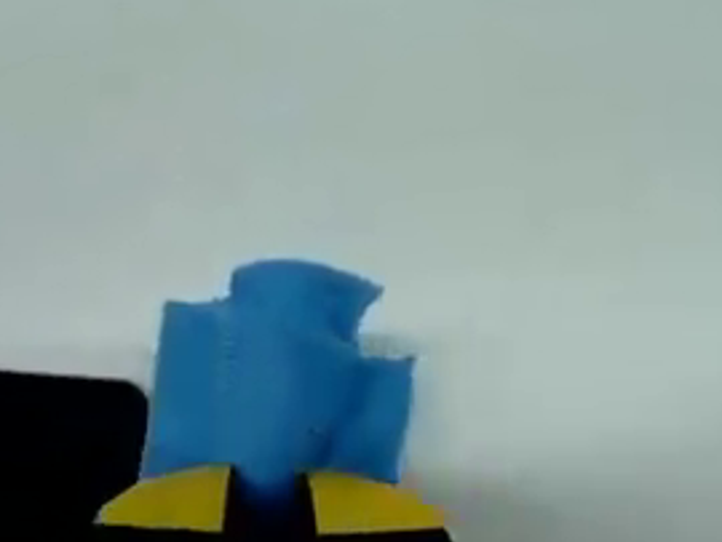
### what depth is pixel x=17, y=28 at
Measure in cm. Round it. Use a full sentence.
The estimated depth of pixel x=17, y=28 from the camera is 24 cm.

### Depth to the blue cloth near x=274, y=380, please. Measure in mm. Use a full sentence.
The camera is separated from the blue cloth near x=274, y=380 by 110 mm.

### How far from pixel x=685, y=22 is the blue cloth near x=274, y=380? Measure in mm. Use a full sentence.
The Euclidean distance from the blue cloth near x=274, y=380 to pixel x=685, y=22 measures 214 mm.

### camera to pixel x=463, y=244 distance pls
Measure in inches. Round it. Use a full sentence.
The camera sees pixel x=463, y=244 at a depth of 7 in.

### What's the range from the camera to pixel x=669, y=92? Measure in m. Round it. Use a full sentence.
Relative to the camera, pixel x=669, y=92 sits at a depth of 0.18 m.

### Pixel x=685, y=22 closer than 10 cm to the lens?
no

